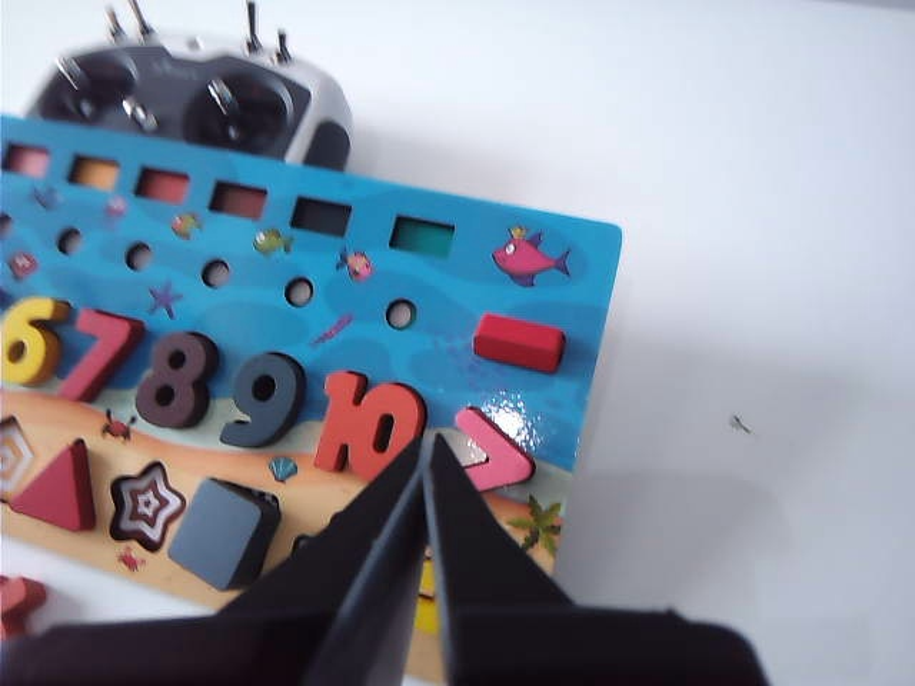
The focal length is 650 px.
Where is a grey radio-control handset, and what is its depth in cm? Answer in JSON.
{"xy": [202, 100], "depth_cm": 31.2}
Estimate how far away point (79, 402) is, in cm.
27.3
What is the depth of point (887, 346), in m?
0.280
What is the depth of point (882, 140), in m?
0.336
